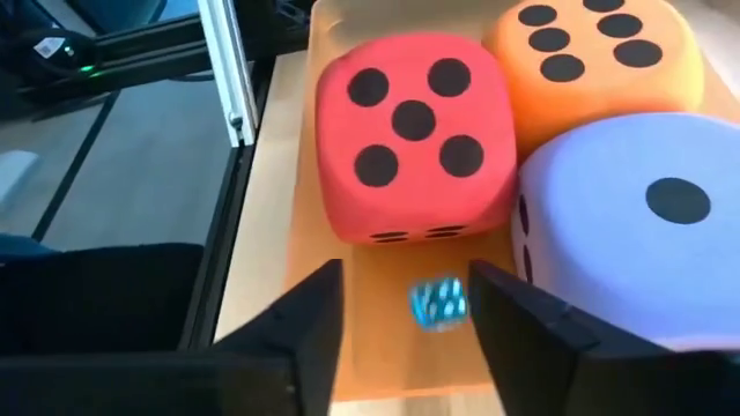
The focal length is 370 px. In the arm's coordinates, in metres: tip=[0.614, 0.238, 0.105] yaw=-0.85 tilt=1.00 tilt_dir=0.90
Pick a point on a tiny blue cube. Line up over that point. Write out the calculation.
Tiny blue cube: at (437, 303)
Where the gripper would land: (429, 301)
Error right in the image ≈ 0.003 m
Error up in the image ≈ -0.001 m
Image right, in the arm's axes = (cos(yaw), sin(yaw)) = (cos(-0.85), sin(-0.85)) = (0.660, -0.751)
Image up, in the arm's axes = (-sin(yaw), cos(yaw)) = (0.751, 0.660)
Move = error right · image right + error up · image up = 0.003 · (0.660, -0.751) + (-0.001) · (0.751, 0.660) = (0.001, -0.003) m
Goal = tip + move = (0.614, 0.238) + (0.001, -0.003) = (0.615, 0.235) m
Distance to move = √(0.001² + (-0.003)²) = 0.003 m
Lined up before moving (within 0.02 m)? 0.003 < 0.02, so yes
